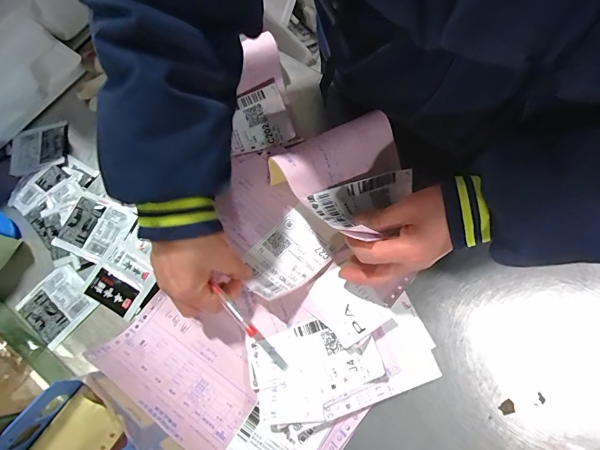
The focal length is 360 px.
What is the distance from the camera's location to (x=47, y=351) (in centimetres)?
40.0

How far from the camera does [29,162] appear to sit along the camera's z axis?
1.529ft

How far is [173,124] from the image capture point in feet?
0.897

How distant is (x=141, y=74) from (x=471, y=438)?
44.9 cm

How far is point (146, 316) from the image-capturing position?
0.409m

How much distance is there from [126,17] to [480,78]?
27.4cm

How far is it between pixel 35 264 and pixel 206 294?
0.255 m

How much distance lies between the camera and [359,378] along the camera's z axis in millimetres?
372

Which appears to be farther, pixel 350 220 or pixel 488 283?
pixel 488 283

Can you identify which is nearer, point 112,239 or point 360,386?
point 360,386

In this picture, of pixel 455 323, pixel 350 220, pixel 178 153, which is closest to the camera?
pixel 178 153

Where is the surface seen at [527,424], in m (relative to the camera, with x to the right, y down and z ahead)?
(0.230, 0.202, 0.365)

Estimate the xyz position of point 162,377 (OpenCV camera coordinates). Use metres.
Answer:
(-0.143, 0.159, 0.375)

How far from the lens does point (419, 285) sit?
0.407m

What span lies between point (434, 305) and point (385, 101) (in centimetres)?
23.0

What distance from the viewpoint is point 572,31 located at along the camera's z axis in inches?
5.52

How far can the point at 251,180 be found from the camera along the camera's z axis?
17.76 inches

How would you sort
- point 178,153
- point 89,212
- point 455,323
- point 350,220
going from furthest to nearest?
point 89,212 > point 455,323 > point 350,220 > point 178,153

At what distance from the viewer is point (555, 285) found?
403 mm

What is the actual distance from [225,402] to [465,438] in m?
0.250

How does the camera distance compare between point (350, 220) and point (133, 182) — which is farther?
point (350, 220)

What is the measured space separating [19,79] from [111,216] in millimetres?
222

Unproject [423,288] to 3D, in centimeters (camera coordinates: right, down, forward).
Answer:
(13.9, 7.2, 40.6)
